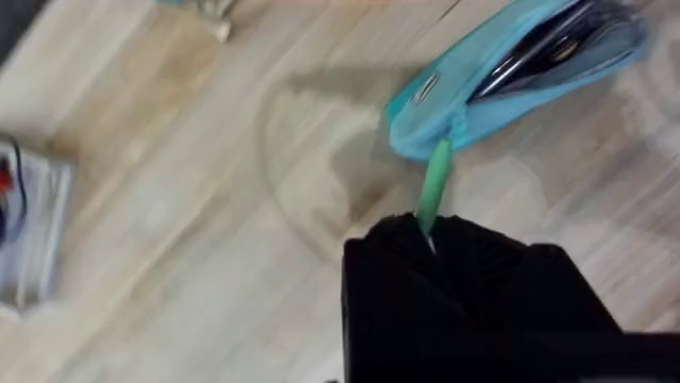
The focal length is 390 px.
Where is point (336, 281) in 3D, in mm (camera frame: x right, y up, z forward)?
(-1, -100, 451)

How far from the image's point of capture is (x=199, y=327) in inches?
18.69

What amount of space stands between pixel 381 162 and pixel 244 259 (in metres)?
0.196

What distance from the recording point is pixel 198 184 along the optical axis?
17.59 inches

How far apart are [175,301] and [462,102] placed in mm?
395

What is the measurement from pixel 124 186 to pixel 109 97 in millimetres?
102

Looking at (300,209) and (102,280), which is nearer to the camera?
(300,209)

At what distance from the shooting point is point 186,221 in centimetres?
45.5

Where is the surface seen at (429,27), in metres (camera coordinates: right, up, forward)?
(0.096, 0.173, 0.399)

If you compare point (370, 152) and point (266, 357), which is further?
point (266, 357)

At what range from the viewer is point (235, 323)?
47.0 cm

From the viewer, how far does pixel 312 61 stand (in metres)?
0.414

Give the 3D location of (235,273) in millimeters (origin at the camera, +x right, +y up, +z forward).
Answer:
(-121, -93, 460)

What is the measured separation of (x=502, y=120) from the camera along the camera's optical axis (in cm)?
35.2

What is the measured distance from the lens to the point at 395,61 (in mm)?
407

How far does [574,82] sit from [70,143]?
1.712ft

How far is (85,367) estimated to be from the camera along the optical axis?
1.630 feet

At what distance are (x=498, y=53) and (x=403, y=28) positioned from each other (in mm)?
126

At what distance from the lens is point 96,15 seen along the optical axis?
424 millimetres

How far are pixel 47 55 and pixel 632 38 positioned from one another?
0.587 m

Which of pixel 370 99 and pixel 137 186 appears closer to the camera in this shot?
pixel 370 99
